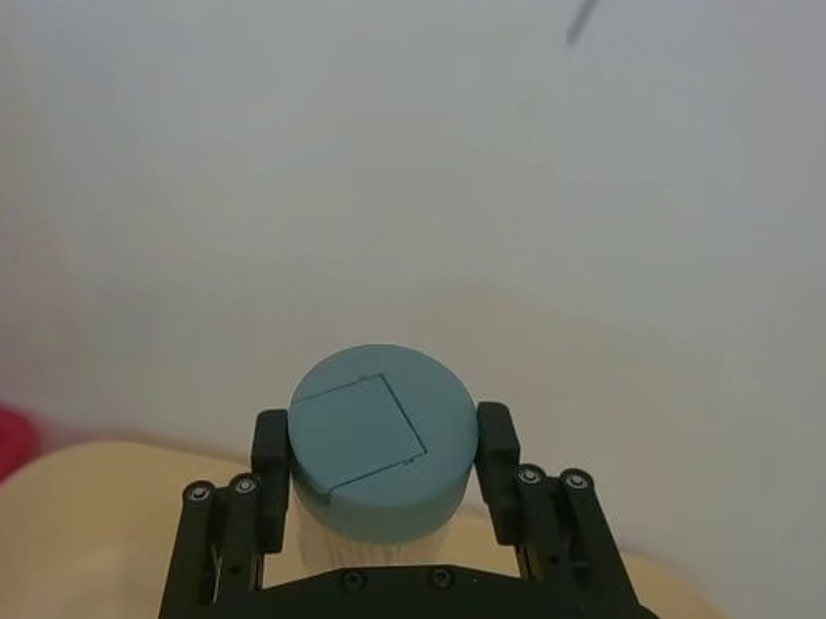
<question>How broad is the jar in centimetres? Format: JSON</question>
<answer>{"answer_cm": 4.7}</answer>
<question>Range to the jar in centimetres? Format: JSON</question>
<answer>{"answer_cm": 16.7}</answer>
